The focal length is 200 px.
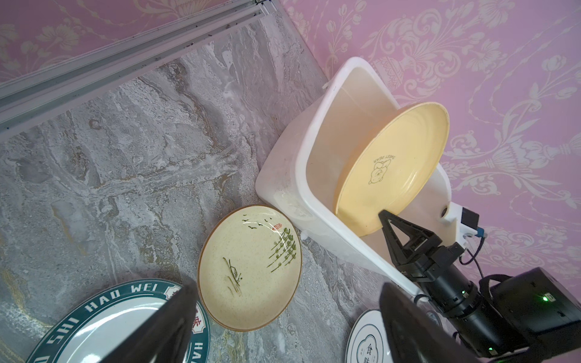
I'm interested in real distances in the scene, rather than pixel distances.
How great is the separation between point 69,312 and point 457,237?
50.7 cm

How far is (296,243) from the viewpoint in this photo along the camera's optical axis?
1.234ft

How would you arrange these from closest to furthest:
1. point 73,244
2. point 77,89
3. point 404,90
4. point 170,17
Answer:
point 73,244 → point 77,89 → point 170,17 → point 404,90

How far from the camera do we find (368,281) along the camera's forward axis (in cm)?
51.0

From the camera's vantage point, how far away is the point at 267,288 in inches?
13.98

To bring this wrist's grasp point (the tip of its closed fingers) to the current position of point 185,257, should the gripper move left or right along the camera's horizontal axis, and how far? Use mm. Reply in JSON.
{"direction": "left", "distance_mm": 152}

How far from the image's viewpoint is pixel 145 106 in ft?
1.00

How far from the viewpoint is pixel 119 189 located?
0.896 feet

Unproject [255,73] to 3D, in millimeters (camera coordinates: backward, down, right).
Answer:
(-419, -201, -67)

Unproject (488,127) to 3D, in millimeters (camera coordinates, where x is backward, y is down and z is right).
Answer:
(-423, -98, 417)

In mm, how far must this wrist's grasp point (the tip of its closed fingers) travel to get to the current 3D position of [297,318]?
355

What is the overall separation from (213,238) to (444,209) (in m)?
0.39

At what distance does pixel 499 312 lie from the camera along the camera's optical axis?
0.843ft

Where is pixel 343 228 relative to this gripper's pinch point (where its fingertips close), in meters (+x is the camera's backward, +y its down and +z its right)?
(-0.155, 0.007, 0.069)

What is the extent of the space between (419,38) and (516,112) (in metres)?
0.22

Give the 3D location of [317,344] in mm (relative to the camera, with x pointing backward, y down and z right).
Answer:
(-403, 307, 58)

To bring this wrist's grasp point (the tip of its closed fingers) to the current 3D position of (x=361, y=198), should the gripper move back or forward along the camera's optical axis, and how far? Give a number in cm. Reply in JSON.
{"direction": "forward", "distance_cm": 23.3}

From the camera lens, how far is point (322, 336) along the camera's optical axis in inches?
16.24

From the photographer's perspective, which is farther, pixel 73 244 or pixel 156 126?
pixel 156 126

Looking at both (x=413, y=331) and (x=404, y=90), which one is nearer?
(x=413, y=331)

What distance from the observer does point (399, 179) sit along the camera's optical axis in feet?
1.12

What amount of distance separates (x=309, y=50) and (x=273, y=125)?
9.85 inches

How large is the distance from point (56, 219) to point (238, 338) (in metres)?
0.29

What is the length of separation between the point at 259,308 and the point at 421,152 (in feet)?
1.15

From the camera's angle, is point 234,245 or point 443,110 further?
point 234,245

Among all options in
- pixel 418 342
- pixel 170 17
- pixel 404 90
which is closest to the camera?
pixel 418 342

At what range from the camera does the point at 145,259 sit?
0.28 meters
